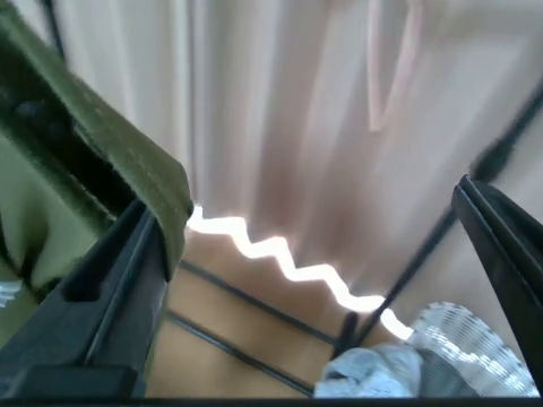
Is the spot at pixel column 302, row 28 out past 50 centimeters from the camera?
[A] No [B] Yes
B
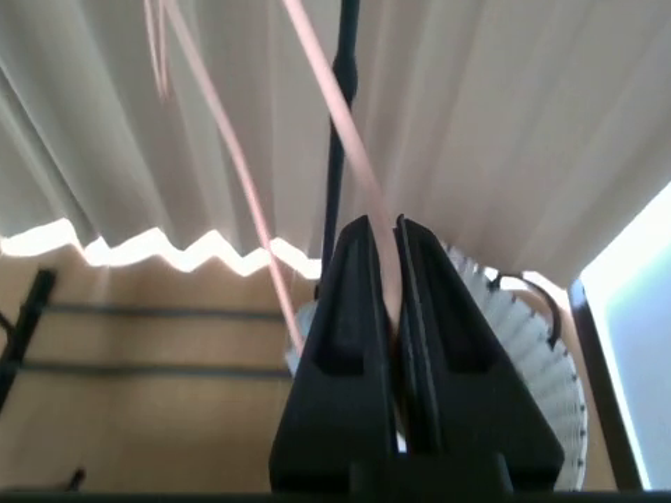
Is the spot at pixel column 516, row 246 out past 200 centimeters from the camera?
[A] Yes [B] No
B
